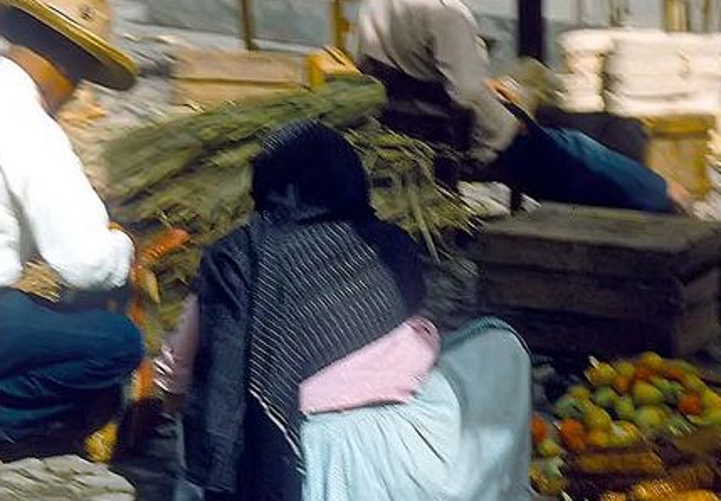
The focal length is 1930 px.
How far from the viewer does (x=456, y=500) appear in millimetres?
4847

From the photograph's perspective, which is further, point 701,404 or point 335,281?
point 701,404

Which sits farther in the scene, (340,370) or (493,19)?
(493,19)

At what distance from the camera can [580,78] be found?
8.03 m

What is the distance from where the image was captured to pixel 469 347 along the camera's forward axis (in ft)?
16.4

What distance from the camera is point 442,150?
6.93 m

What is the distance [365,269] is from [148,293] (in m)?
1.14

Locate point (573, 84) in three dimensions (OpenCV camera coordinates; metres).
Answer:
(0.88, -0.68, 8.05)

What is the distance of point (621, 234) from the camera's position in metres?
6.35

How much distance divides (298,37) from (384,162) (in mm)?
4371

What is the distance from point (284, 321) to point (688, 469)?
1.23 m

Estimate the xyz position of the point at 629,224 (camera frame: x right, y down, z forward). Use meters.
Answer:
(0.89, -0.09, 6.49)

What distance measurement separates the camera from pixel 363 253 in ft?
15.7

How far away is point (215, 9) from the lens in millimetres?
11413

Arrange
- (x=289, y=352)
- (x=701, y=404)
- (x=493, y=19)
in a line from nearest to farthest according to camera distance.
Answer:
(x=289, y=352), (x=701, y=404), (x=493, y=19)

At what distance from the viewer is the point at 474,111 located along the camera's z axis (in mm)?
6884

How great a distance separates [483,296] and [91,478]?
1.75 meters

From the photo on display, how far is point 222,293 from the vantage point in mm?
4634

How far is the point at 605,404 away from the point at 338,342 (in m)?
1.38

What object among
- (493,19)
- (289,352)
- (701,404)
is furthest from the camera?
(493,19)

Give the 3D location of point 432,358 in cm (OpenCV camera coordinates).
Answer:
(18, 28, 498)

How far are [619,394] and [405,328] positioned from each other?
46.2 inches

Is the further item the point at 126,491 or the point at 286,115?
the point at 286,115
